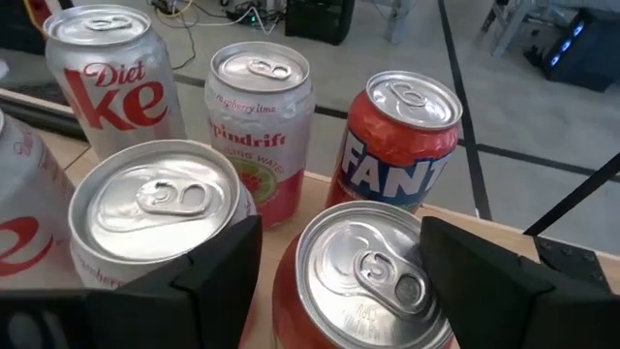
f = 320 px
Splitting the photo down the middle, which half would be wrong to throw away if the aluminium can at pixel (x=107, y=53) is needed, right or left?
left

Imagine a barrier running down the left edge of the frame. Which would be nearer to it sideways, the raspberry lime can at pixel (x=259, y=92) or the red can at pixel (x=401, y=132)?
the raspberry lime can

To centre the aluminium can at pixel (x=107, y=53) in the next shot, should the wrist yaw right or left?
left

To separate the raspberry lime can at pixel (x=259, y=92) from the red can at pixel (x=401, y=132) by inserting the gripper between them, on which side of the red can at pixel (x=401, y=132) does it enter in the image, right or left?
left

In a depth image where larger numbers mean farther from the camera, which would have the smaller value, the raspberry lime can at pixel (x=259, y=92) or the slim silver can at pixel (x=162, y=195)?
the slim silver can

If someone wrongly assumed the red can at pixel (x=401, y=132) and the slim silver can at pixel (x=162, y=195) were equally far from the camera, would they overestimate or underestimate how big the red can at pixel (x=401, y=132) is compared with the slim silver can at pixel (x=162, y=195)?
underestimate

